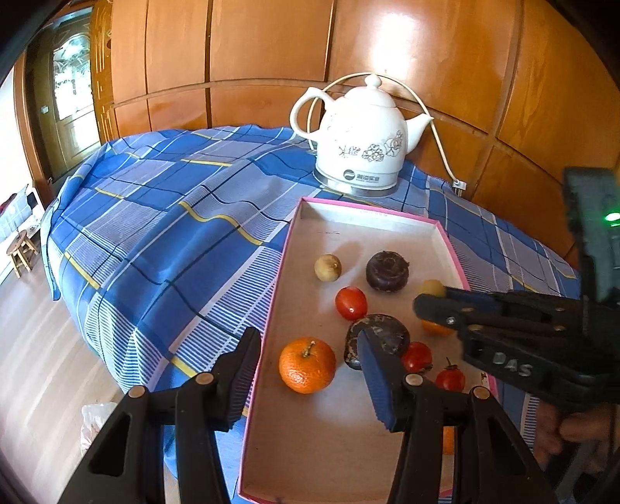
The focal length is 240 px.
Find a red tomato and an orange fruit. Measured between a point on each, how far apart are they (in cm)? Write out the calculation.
Red tomato: at (352, 305), depth ≈ 19.1 cm
Orange fruit: at (306, 365), depth ≈ 14.0 cm
Difference across the image ≈ 4.8 cm
Depth difference = 19.1 − 14.0 = 5.1 cm
Distance = √(difference across the image² + depth difference²) = √(4.8² + 5.1²) = 7.0 cm
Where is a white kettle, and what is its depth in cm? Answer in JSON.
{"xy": [362, 137], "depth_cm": 29.8}
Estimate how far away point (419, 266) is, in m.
0.258
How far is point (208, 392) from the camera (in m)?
0.070
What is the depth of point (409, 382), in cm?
7.3
